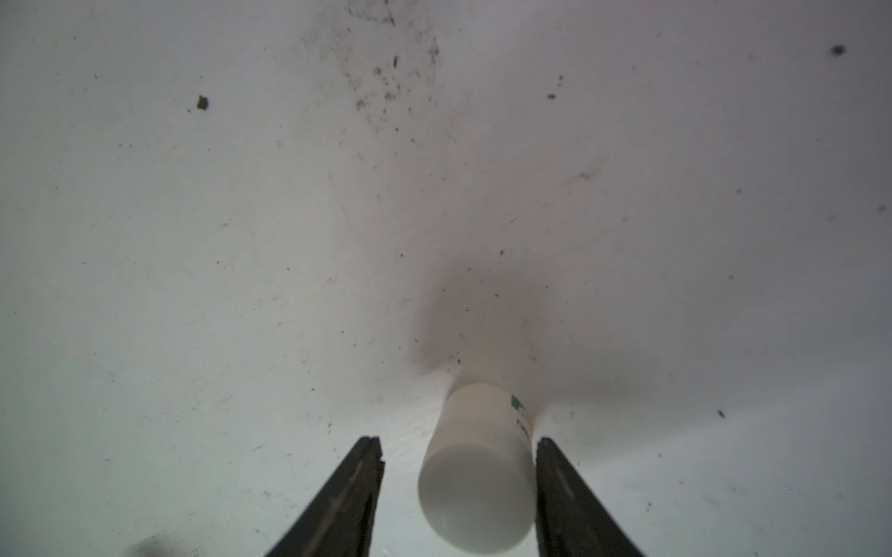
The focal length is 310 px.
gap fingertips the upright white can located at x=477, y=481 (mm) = 15
